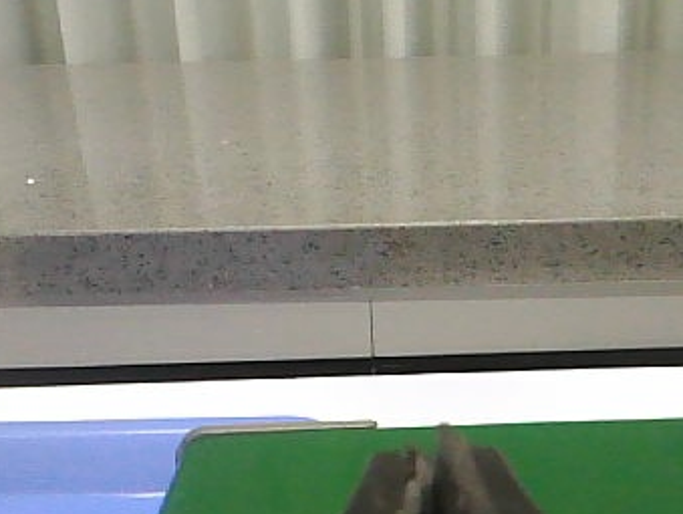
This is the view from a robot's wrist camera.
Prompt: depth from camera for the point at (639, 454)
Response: The point at (639, 454) sits about 14 inches away.

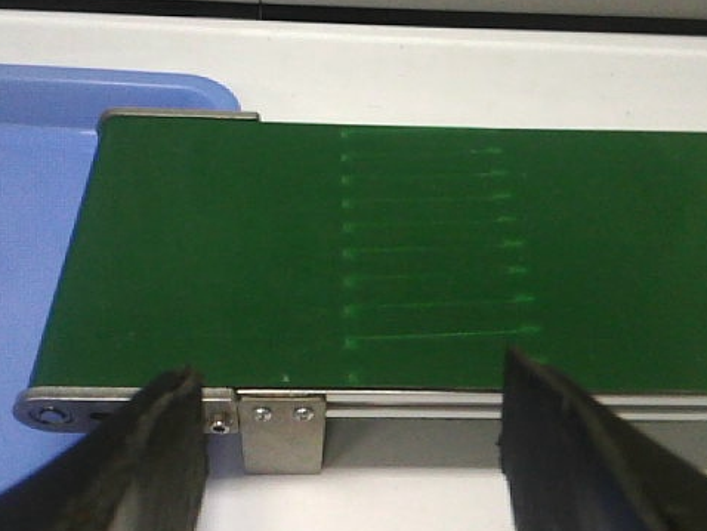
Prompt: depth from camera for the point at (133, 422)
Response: The point at (133, 422) sits about 4 inches away.

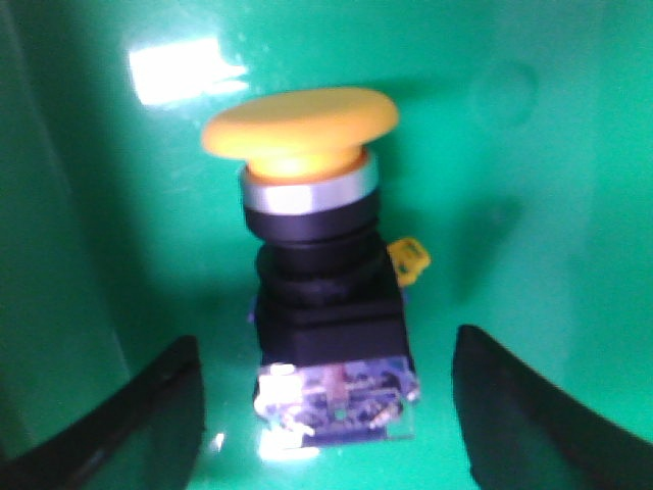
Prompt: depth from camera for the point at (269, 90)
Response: The point at (269, 90) sits about 5 inches away.

